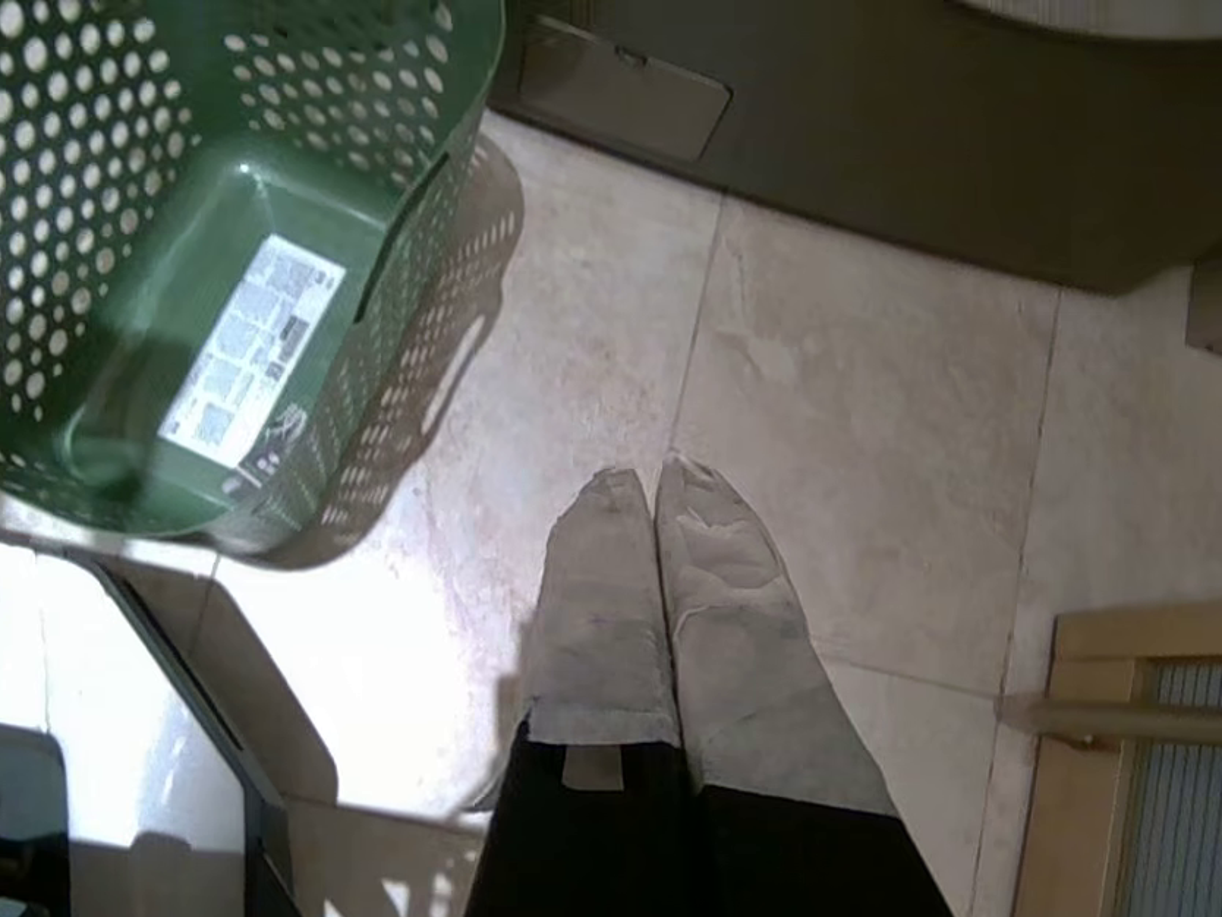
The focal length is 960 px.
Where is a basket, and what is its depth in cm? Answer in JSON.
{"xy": [82, 251], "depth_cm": 69.7}
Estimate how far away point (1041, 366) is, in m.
0.879
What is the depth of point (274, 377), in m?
0.786
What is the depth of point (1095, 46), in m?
0.589
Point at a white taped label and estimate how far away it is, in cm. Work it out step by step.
Location: (265, 324)
Opposite edges: (197, 453), (305, 251)
Span in pixels = sqrt((305 - 197)^2 + (453 - 251)^2) = 229 px
True span: about 19.2 cm
Depth = focal length * true span / span in pixels = 960 * 19.2 / 229 = 80.5 cm
